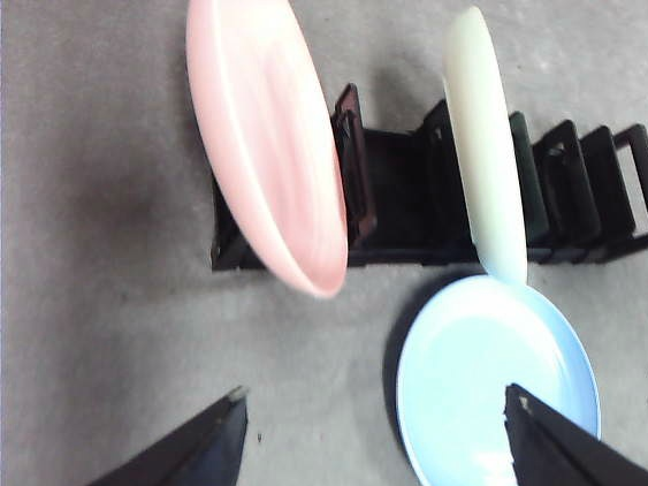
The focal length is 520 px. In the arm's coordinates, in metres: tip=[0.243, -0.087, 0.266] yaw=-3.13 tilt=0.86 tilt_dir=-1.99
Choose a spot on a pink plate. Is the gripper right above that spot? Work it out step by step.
Pink plate: pixel (257, 92)
Spot straight below the gripper: (209, 462)
Offset right in the image ≈ -0.013 m (measured parallel to the ground, though from here the point appears right of the landing spot)
Offset up in the image ≈ 0.202 m
Image right, in the arm's axes = (cos(yaw), sin(yaw)) = (cos(-3.13), sin(-3.13)) = (-1.000, -0.012)
Image up, in the arm's axes = (-sin(yaw), cos(yaw)) = (0.012, -1.000)
Move = offset right * image right + offset up * image up = -0.013 * (-1.000, -0.012) + 0.202 * (0.012, -1.000) = (0.015, -0.202) m
Target = tip + move = (0.243, -0.087) + (0.015, -0.202) = (0.258, -0.289) m
Length of the move = sqrt(0.015^2 + (-0.202)^2) = 0.203 m
Lined up (within 0.02 m)? 0.203 >= 0.02, so no
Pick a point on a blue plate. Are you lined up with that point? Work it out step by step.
Blue plate: pixel (487, 334)
Spot straight below the gripper: (209, 462)
Offset right in the image ≈ 0.218 m
Offset up in the image ≈ 0.107 m
Image right, in the arm's axes = (cos(yaw), sin(yaw)) = (cos(-3.13), sin(-3.13)) = (-1.000, -0.012)
Image up, in the arm's axes = (-sin(yaw), cos(yaw)) = (0.012, -1.000)
Move = offset right * image right + offset up * image up = 0.218 * (-1.000, -0.012) + 0.107 * (0.012, -1.000) = (-0.217, -0.110) m
Target = tip + move = (0.243, -0.087) + (-0.217, -0.110) = (0.026, -0.197) m
Length of the move = sqrt((-0.217)^2 + (-0.110)^2) = 0.243 m
Lined up (within 0.02 m)? 0.243 >= 0.02, so no
